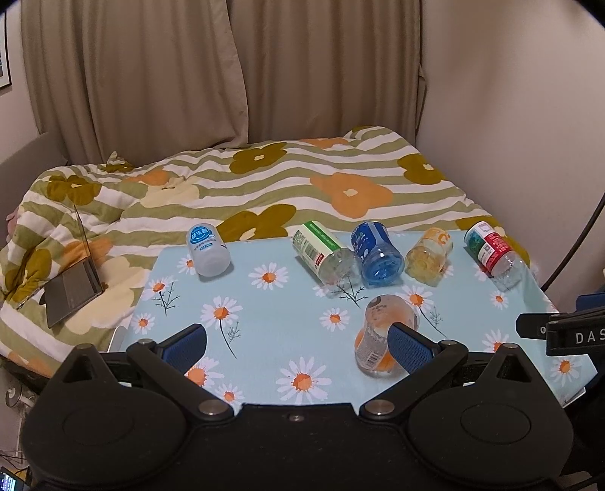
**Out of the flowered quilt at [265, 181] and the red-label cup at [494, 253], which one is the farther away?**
the flowered quilt

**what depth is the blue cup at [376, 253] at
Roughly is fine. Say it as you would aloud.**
thirty-nine centimetres

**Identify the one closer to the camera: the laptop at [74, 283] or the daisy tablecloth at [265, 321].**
the daisy tablecloth

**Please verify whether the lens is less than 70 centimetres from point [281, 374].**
yes

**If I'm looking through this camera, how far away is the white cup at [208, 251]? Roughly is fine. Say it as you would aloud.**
forty-one centimetres

